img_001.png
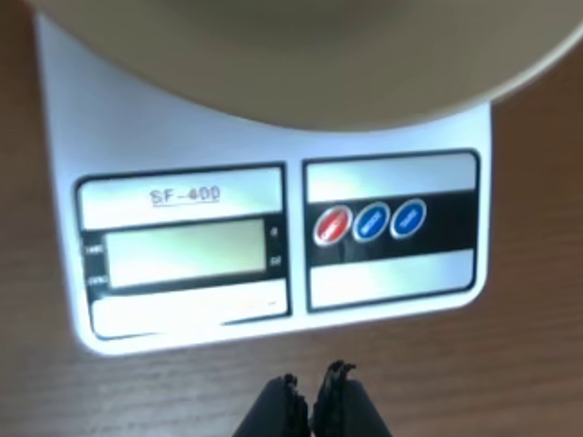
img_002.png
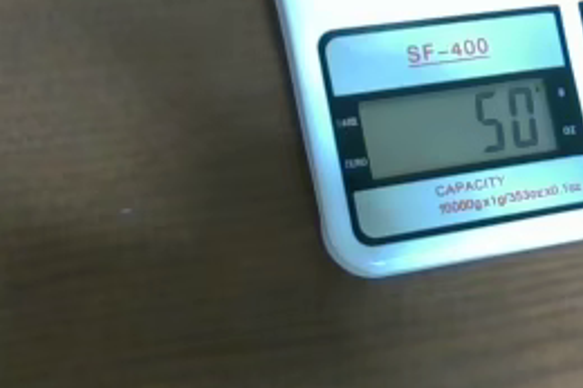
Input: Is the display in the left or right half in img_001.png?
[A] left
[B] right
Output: [A] left
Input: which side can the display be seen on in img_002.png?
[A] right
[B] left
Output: [A] right
